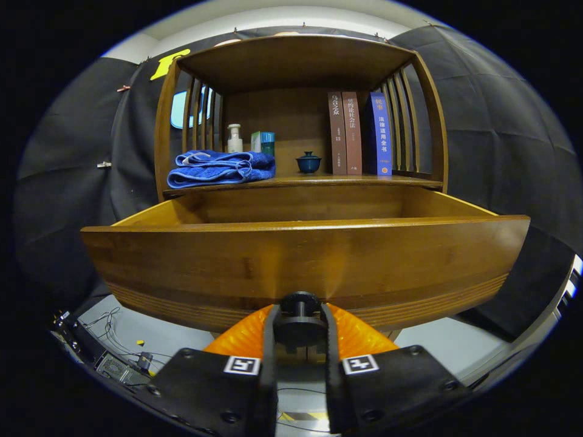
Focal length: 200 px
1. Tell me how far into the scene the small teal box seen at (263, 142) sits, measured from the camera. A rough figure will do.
0.51 metres from the camera.
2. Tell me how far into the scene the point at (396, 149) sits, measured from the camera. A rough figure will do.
0.46 metres from the camera.
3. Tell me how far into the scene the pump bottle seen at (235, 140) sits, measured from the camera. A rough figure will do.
0.51 metres from the camera.
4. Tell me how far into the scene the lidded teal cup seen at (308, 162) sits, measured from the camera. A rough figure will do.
0.52 metres from the camera.
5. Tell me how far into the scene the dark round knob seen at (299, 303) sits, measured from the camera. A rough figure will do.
0.14 metres from the camera.
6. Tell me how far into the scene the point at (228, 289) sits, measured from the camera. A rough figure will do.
0.15 metres from the camera.
